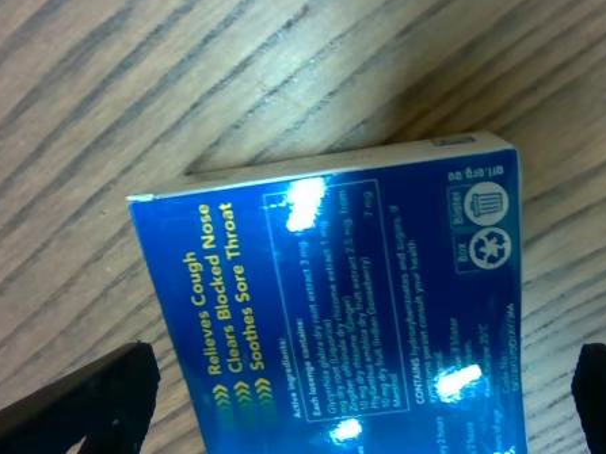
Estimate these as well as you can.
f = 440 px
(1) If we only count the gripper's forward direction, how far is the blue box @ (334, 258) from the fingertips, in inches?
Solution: 0.3 inches or so.
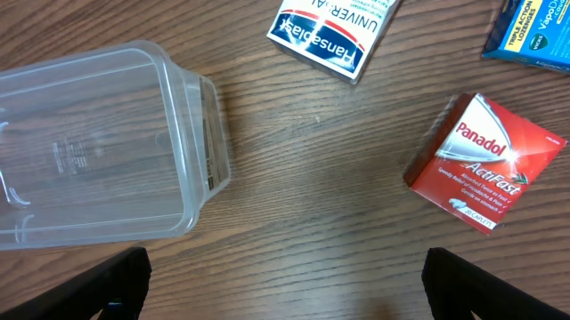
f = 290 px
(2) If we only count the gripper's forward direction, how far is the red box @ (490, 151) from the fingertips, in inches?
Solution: 4.9 inches or so.
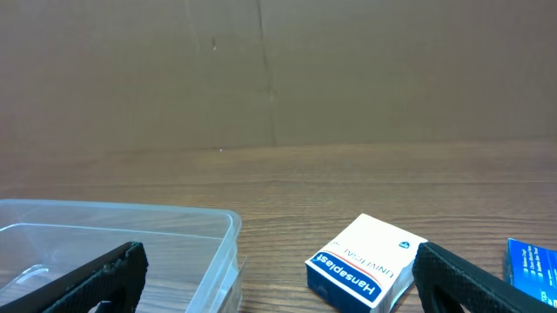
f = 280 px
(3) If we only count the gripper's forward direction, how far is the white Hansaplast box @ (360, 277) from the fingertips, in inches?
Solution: 4.7 inches or so.
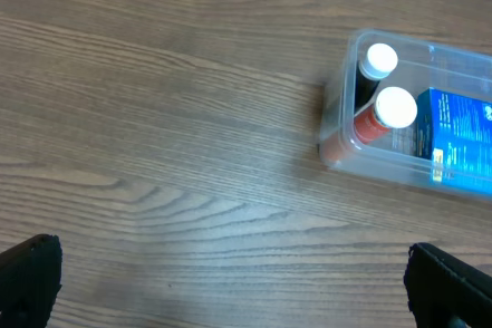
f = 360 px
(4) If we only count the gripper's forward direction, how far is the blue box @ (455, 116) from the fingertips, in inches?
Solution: 12.2 inches or so.
